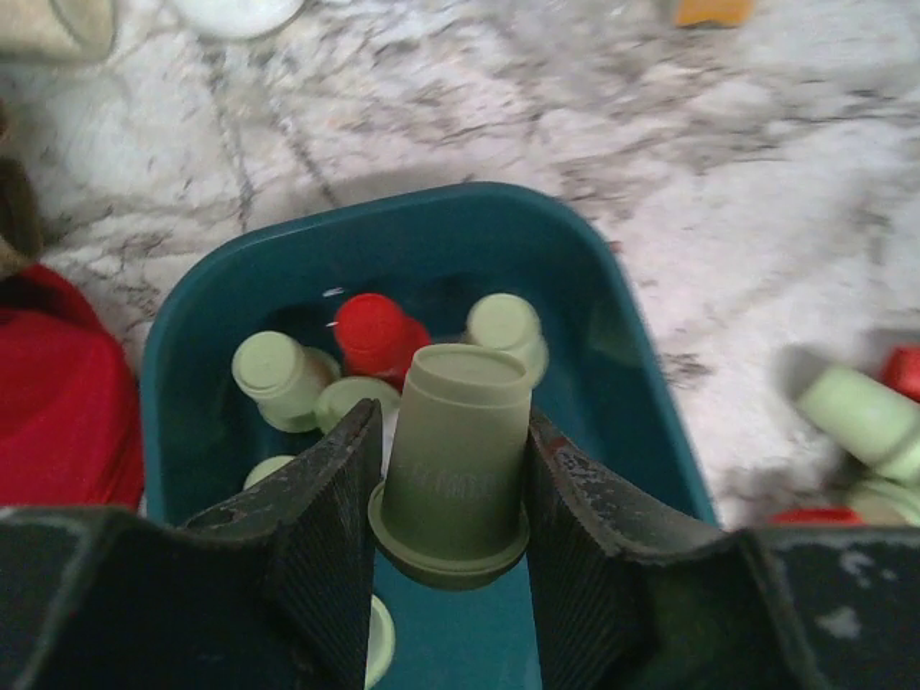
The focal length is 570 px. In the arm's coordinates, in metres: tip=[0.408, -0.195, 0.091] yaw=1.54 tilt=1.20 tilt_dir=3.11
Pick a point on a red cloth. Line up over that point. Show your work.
Red cloth: pixel (72, 452)
Where the gripper would land: (436, 414)
Offset right in the picture ≈ -0.147 m
Offset up in the picture ≈ 0.000 m
Picture right, in the arm's axes = (cos(yaw), sin(yaw)) = (cos(1.54), sin(1.54)) = (0.031, 1.000)
Picture up, in the arm's axes = (-sin(yaw), cos(yaw)) = (-1.000, 0.031)
Move = offset right * picture right + offset up * picture up = -0.147 * (0.031, 1.000) + 0.000 * (-1.000, 0.031) = (-0.005, -0.147) m
New position = tip + move = (0.408, -0.195) + (-0.005, -0.147) = (0.403, -0.342) m
Length of the move = sqrt((-0.005)^2 + (-0.147)^2) = 0.147 m
Already lined up (within 0.02 m)? 0.147 >= 0.02, so no
